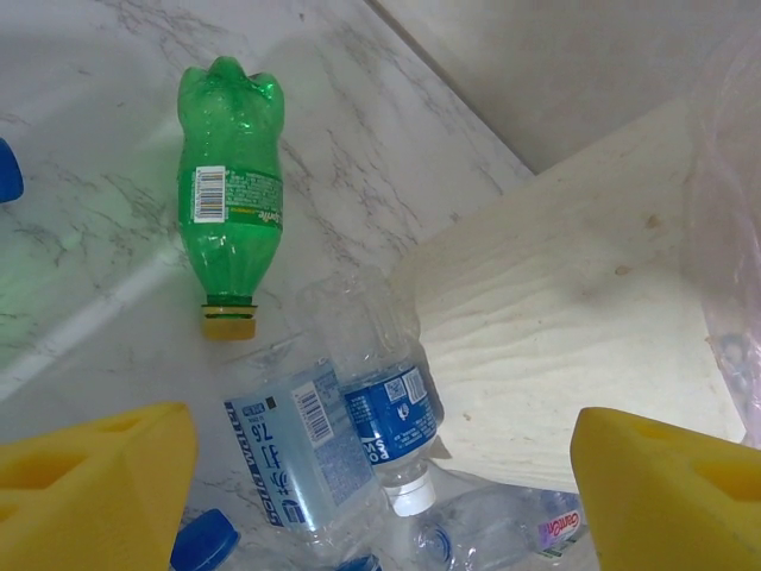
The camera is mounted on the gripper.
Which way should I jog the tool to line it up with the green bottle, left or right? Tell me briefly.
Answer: Looks like left.
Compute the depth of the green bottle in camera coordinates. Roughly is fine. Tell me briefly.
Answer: Maybe 10 in.
